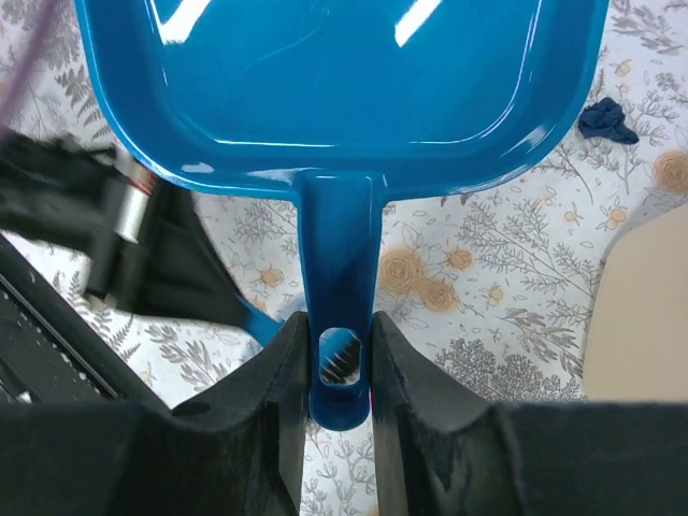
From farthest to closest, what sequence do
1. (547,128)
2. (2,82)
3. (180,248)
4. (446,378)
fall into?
(2,82) → (180,248) → (547,128) → (446,378)

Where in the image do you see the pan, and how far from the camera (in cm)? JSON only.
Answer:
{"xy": [345, 75], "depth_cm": 11.7}

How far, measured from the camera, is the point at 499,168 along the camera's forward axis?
112 mm

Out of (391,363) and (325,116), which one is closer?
(391,363)

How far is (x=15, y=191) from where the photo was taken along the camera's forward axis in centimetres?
24.0

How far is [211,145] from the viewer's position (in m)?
0.121

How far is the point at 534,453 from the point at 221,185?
0.312 ft

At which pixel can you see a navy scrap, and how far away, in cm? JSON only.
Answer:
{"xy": [606, 119], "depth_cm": 41.6}

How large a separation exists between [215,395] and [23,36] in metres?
0.580

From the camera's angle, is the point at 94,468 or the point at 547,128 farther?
the point at 547,128

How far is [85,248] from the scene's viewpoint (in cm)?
26.4

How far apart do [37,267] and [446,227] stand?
0.400m

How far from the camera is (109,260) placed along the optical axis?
25.6 centimetres

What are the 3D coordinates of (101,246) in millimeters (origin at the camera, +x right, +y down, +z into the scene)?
(-132, -6, 251)

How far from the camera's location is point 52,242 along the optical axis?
263 mm

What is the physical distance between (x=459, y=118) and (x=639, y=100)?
41.0 centimetres

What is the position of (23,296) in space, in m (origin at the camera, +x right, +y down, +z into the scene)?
(-0.316, 0.038, 0.452)

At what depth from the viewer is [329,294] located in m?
0.121

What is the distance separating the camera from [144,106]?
0.113 metres
